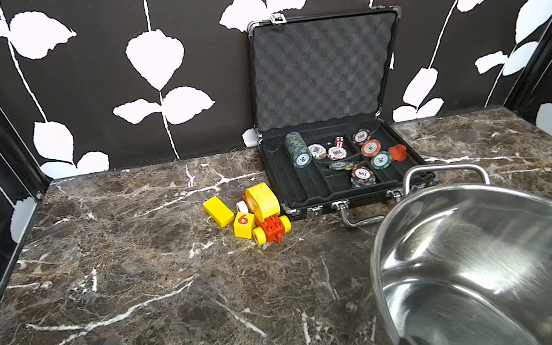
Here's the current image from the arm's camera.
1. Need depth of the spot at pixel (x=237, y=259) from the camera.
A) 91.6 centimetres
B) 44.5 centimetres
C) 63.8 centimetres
B
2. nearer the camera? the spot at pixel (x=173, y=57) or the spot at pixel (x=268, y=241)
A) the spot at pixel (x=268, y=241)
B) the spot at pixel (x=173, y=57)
A
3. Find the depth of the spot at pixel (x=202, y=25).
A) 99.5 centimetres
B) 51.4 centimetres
B
